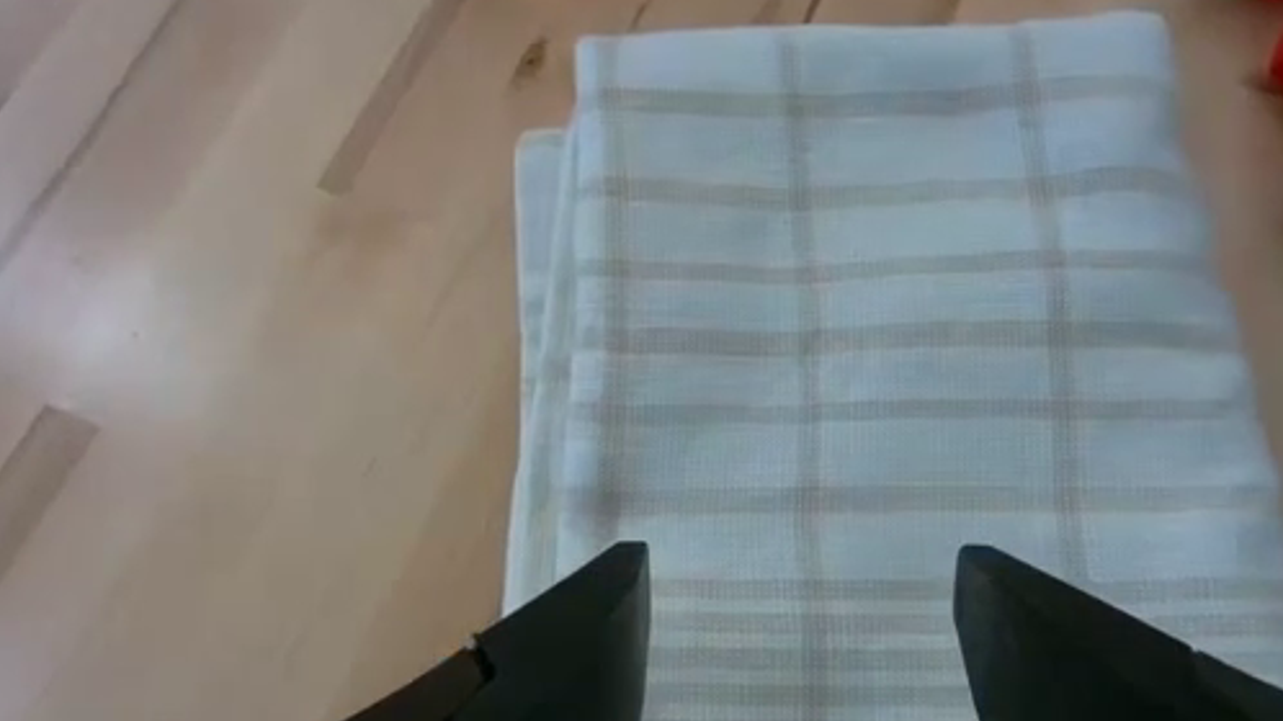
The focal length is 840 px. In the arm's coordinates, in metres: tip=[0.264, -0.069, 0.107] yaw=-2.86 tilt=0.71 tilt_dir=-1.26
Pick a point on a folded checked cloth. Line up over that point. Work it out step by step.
Folded checked cloth: at (900, 348)
Going straight down, the gripper lands at: (784, 650)
Offset right in the picture ~ 0.030 m
Offset up in the picture ~ 0.072 m
Picture right, in the arm's axes = (cos(yaw), sin(yaw)) = (cos(-2.86), sin(-2.86)) = (-0.961, -0.278)
Picture up, in the arm's axes = (-sin(yaw), cos(yaw)) = (0.278, -0.961)
Move = offset right * picture right + offset up * picture up = 0.030 * (-0.961, -0.278) + 0.072 * (0.278, -0.961) = (-0.009, -0.078) m
New position = tip + move = (0.264, -0.069) + (-0.009, -0.078) = (0.255, -0.147) m
Length of the move = sqrt((-0.009)**2 + (-0.078)**2) = 0.079 m
Lined up to begin with (within 0.02 m)? 0.079 >= 0.02, so no
